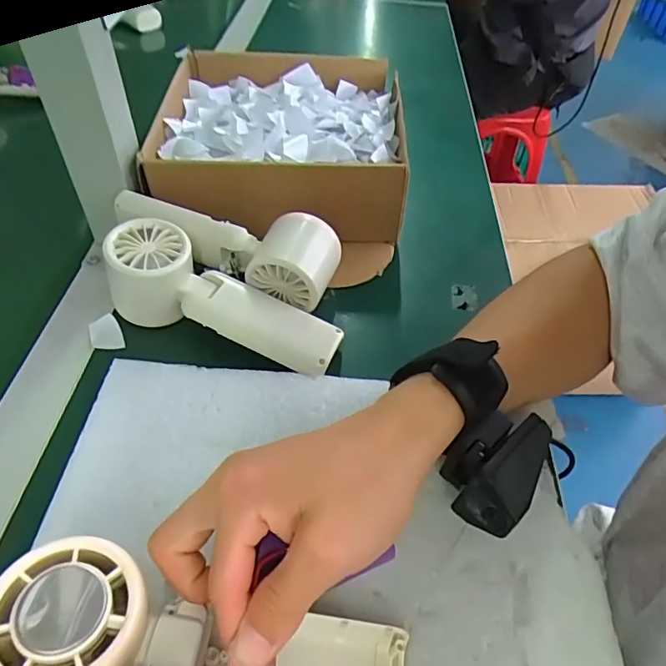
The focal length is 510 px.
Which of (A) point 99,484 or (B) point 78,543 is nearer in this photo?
(B) point 78,543

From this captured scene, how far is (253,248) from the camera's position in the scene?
0.362 m

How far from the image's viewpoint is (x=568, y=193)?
1241 mm

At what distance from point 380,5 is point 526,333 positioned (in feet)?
3.165

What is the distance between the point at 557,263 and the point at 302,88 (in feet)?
0.991

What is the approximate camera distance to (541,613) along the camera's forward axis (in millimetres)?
244

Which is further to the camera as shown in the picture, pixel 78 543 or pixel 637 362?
pixel 637 362

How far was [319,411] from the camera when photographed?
1.019ft

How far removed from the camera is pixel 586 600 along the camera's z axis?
0.816 ft

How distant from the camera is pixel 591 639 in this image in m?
0.236

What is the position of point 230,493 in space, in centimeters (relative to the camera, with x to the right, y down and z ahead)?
(-4.0, 6.3, 20.2)

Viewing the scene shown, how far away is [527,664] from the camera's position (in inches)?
9.04

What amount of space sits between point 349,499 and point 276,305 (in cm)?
17.7

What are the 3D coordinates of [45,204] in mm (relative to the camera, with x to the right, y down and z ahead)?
(-286, -128, 512)

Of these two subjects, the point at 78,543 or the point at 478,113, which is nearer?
the point at 78,543

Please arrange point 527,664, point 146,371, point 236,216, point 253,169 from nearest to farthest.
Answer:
1. point 527,664
2. point 146,371
3. point 253,169
4. point 236,216

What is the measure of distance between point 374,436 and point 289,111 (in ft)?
1.106

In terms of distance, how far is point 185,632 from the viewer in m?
0.210

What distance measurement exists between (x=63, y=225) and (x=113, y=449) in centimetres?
33.6

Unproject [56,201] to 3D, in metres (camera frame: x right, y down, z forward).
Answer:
(-0.274, -0.130, 0.509)

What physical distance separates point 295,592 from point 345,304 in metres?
0.232

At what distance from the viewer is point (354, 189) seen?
0.382 meters

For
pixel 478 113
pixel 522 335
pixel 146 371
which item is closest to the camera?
pixel 522 335
